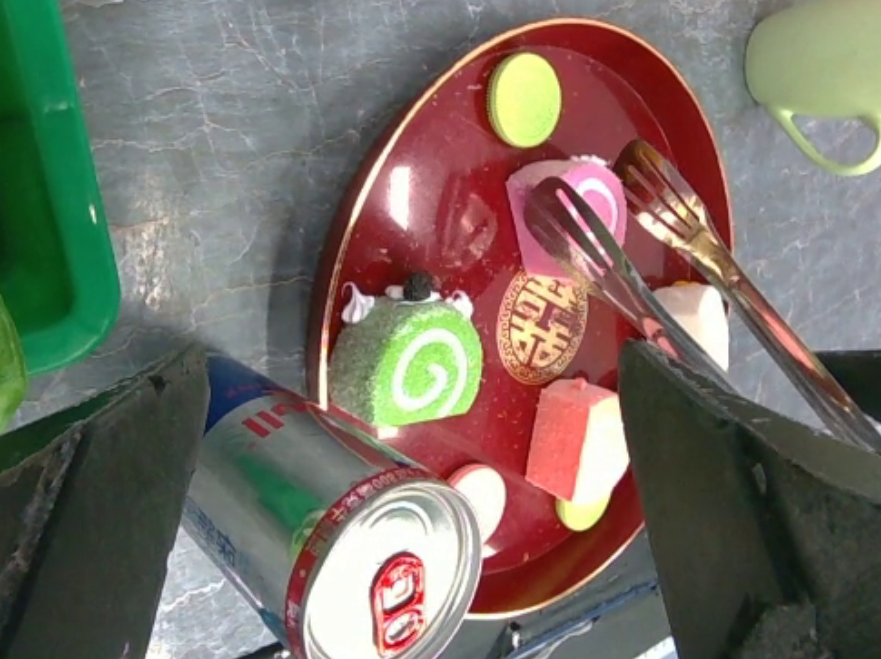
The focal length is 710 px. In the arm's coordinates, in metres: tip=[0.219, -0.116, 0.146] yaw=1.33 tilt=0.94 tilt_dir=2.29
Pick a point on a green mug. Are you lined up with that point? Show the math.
Green mug: at (863, 53)
Spot straight below the gripper: (178, 274)
Error right in the image ~ 0.378 m
Error up in the image ~ 0.102 m
Image right, in the arm's axes = (cos(yaw), sin(yaw)) = (cos(1.33), sin(1.33)) = (0.238, 0.971)
Image up, in the arm's axes = (-sin(yaw), cos(yaw)) = (-0.971, 0.238)
Move = error right * image right + error up * image up = 0.378 * (0.238, 0.971) + 0.102 * (-0.971, 0.238) = (-0.009, 0.391) m
New position = tip + move = (0.219, -0.116) + (-0.009, 0.391) = (0.210, 0.275) m
Length of the move = sqrt((-0.009)**2 + 0.391**2) = 0.391 m
Lined up (within 0.02 m)? 0.391 >= 0.02, so no
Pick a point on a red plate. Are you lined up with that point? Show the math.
Red plate: at (427, 207)
Spot straight below the gripper: (178, 274)
Error right in the image ~ 0.112 m
Error up in the image ~ 0.019 m
Image right, in the arm's axes = (cos(yaw), sin(yaw)) = (cos(1.33), sin(1.33)) = (0.238, 0.971)
Image up, in the arm's axes = (-sin(yaw), cos(yaw)) = (-0.971, 0.238)
Move = error right * image right + error up * image up = 0.112 * (0.238, 0.971) + 0.019 * (-0.971, 0.238) = (0.008, 0.113) m
New position = tip + move = (0.219, -0.116) + (0.008, 0.113) = (0.227, -0.003) m
Length of the move = sqrt(0.008**2 + 0.113**2) = 0.113 m
Lined up (within 0.02 m)? 0.113 >= 0.02, so no
